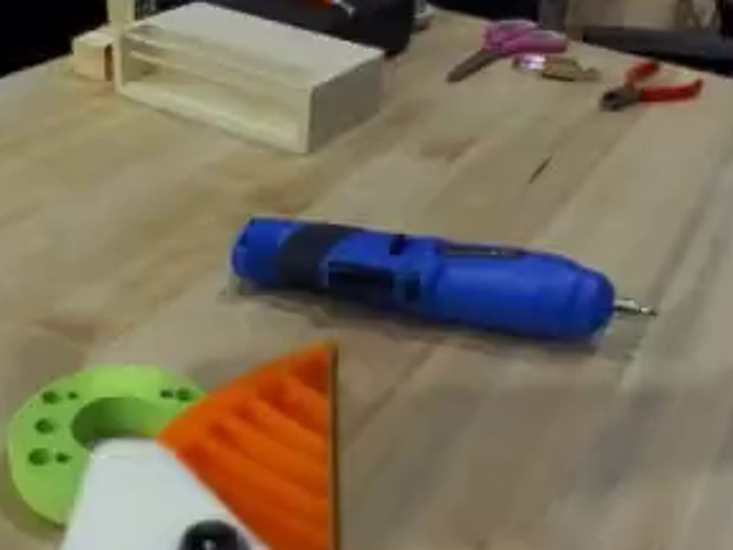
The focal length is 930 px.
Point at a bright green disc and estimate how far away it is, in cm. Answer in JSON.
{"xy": [110, 403], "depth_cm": 40.4}
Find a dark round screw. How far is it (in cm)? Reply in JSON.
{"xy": [212, 543], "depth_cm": 13.1}
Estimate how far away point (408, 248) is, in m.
0.494
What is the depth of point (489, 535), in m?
0.381
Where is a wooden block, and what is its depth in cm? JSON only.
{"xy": [227, 67], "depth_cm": 69.8}
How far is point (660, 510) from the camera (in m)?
0.402
